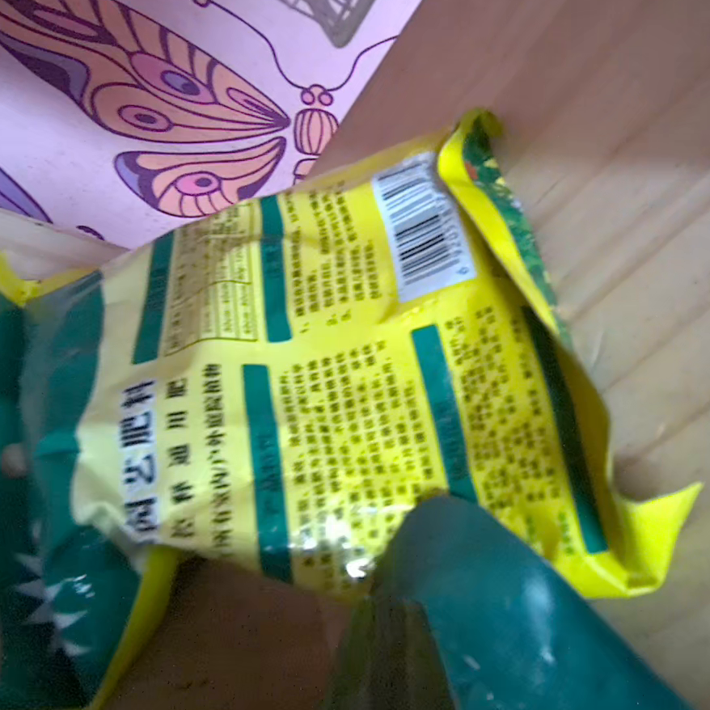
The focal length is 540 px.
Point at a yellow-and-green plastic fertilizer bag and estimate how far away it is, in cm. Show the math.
Pixel: (310, 365)
Opposite edges: (257, 199), (344, 596)
Span in pixels = sqrt((344 - 257)^2 + (596 - 199)^2) = 406 px
Real span ≈ 9.0 cm
Depth = focal length * real span / span in pixels = 540 * 9.0 / 406 = 12.0 cm
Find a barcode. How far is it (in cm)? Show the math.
Pixel: (424, 224)
Opposite edges: (388, 235), (460, 215)
Span in pixels = sqrt((460 - 388)^2 + (235 - 215)^2) = 75 px
Real span ≈ 1.7 cm
Depth = focal length * real span / span in pixels = 540 * 1.7 / 75 = 12.2 cm
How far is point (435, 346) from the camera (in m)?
0.112
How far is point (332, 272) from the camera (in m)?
0.127
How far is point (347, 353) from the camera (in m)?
0.116
